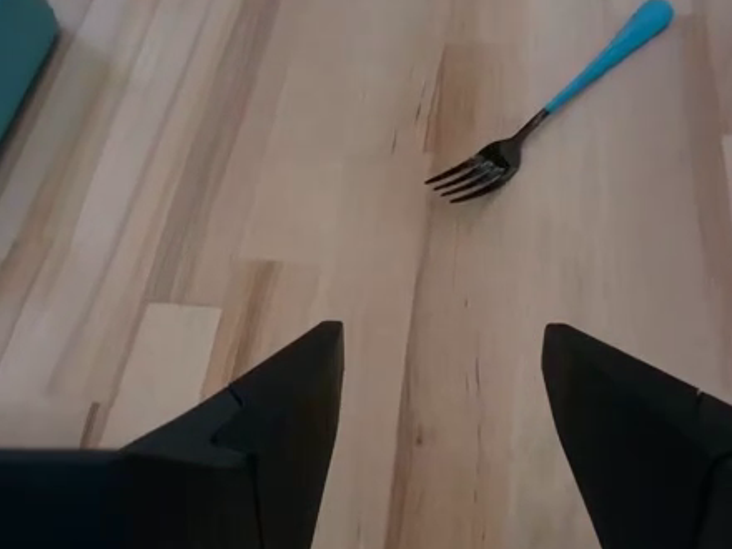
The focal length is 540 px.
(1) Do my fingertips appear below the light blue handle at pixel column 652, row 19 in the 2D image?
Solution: yes
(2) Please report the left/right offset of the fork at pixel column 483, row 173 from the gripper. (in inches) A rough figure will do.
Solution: right: 1
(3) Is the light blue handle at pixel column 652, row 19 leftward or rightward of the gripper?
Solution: right
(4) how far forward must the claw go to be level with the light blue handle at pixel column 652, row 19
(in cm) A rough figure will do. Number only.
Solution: 22
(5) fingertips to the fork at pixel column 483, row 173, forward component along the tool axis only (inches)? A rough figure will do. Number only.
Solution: 7
